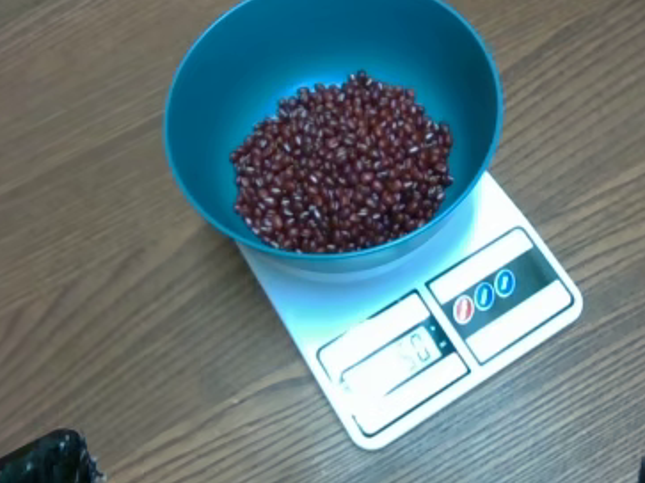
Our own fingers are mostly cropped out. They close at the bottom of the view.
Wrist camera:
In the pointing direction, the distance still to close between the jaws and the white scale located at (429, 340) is 8 inches.
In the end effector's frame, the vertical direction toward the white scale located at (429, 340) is down.
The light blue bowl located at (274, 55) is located 12 inches from the end effector's fingertips.
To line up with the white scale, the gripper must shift right.
